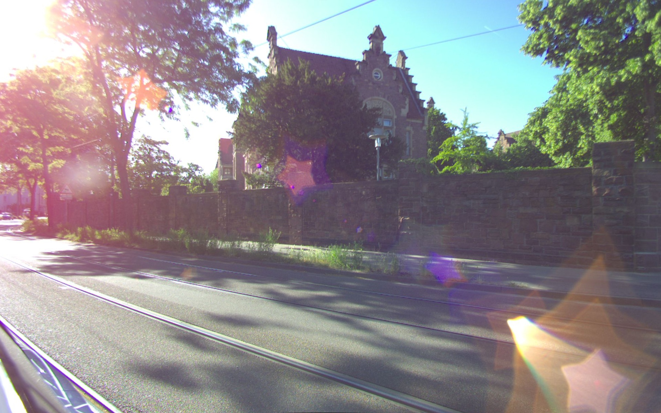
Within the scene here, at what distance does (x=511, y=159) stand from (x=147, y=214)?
6927cm

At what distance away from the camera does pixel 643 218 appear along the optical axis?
724 cm

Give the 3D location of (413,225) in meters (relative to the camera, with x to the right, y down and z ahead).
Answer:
(2.65, 0.60, 10.32)

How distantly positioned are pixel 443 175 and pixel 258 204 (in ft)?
26.3

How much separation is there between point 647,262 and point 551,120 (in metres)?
11.2

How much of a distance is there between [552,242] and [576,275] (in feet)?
4.25

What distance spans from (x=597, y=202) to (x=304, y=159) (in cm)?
1532

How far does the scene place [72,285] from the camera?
7160 millimetres

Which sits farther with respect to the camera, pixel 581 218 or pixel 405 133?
pixel 405 133

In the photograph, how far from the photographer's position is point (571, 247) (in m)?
8.00

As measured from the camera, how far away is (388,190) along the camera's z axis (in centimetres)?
1098

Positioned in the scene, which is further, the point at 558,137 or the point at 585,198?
the point at 558,137

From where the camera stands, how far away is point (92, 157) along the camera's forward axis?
3687 cm

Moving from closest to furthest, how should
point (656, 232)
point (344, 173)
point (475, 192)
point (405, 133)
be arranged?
point (656, 232) < point (475, 192) < point (344, 173) < point (405, 133)

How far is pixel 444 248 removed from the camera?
9.77 metres

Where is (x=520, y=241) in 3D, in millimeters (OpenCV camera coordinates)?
(4911, 882, 8649)

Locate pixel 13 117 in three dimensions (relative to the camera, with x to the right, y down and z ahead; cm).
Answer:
(-2208, -603, 2431)

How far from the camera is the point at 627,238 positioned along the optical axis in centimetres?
733

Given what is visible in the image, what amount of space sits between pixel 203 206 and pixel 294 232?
6.59m

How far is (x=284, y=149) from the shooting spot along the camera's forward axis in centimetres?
1832

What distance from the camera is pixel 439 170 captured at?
10830 millimetres

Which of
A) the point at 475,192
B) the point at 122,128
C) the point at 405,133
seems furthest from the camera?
the point at 405,133

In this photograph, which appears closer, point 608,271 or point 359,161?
point 608,271
